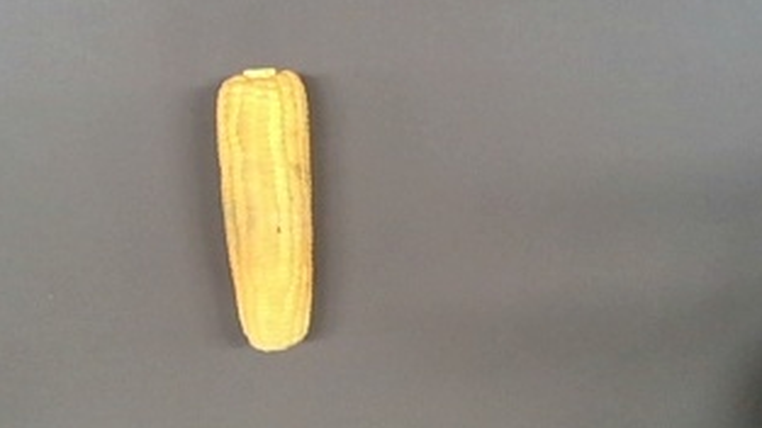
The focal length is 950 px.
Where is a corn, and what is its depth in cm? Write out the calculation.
Location: (261, 108)
Edges: (260, 68), (272, 350)
Size in pixels = sqrt((272 - 260)**2 + (350 - 68)**2) = 282 px
Real size ~ 15.6 cm
Depth = focal length * real size / size in pixels = 950 * 15.6 / 282 = 52.6 cm
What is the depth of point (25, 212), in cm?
54.7
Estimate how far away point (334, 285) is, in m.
0.556
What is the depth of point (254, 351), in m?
0.562
